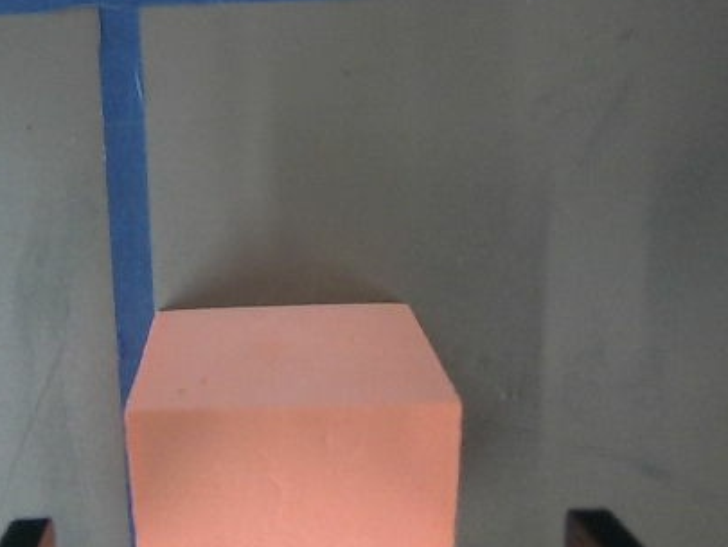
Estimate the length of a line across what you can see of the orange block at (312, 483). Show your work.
Physical size: about 6.0 cm
Opposite edges: (132, 483), (457, 483)
Size in the image = 457 - 132 = 325 px
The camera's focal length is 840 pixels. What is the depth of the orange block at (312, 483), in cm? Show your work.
Depth = focal length * physical size / size in the image = 840 * 6.0 / 325 = 15.5 cm
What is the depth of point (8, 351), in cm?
21.1
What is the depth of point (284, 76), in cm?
19.4
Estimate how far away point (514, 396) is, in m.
0.208
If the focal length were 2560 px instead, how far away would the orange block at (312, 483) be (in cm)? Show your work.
Depth = focal length * physical size / size in the image = 2560 * 6.0 / 325 = 47.3 cm
